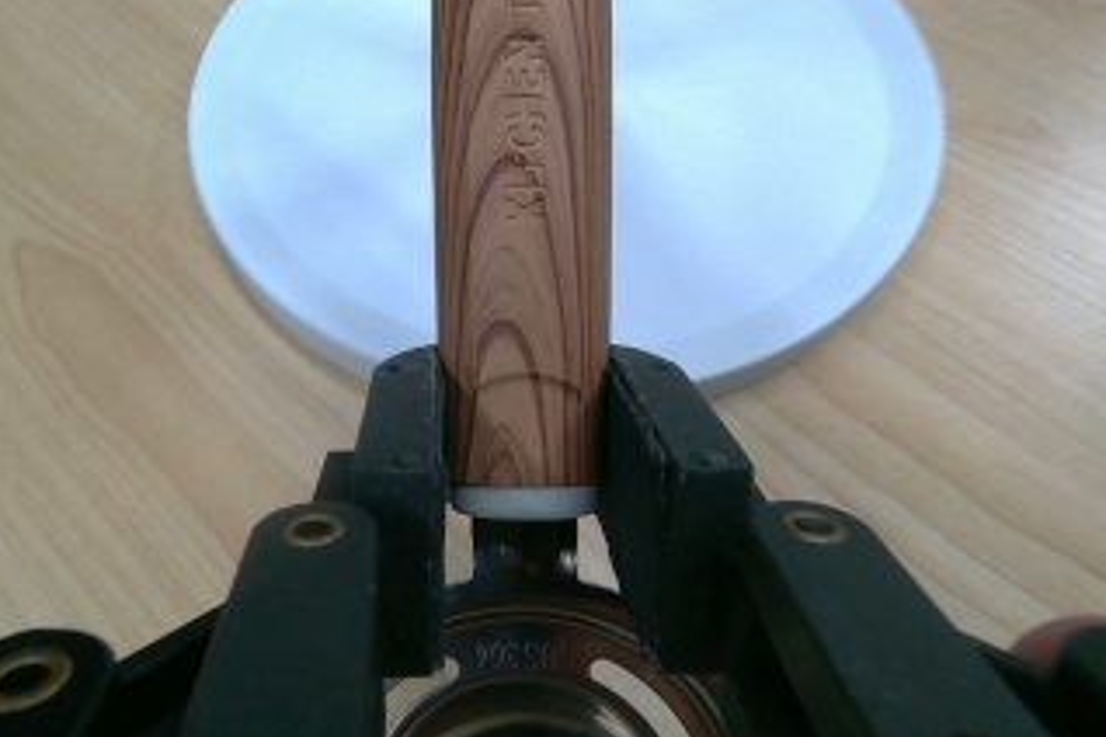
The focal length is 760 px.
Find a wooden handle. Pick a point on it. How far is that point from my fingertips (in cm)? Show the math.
Where the fingertips would meet: at (537, 433), depth ≈ 11.2 cm
Wooden handle: at (519, 196), depth ≈ 9.6 cm
Ahead = object depth - fingertip depth = 9.6 - 11.2 = -1.6 cm
Right of the fingertips ≈ -0.3 cm
Down from the fingertips ≈ -3.1 cm
Distance = √(ahead² + right² + down²) = √((-1.6)² + (-0.3)² + (-3.1)²) = 3.5 cm
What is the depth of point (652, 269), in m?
0.182
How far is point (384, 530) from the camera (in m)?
0.076
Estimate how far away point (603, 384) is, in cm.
10.0
